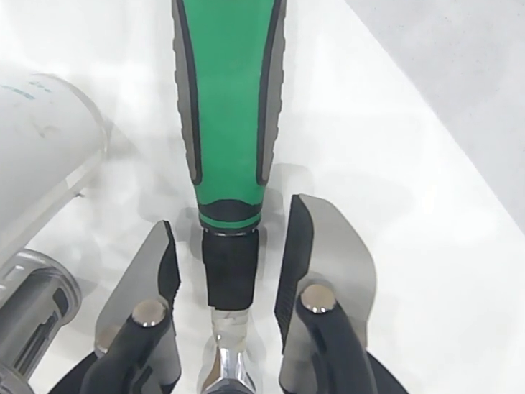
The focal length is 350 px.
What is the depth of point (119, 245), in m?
0.141
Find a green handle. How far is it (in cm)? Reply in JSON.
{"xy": [227, 9], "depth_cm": 7.7}
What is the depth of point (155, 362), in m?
0.080
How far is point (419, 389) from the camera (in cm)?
18.2
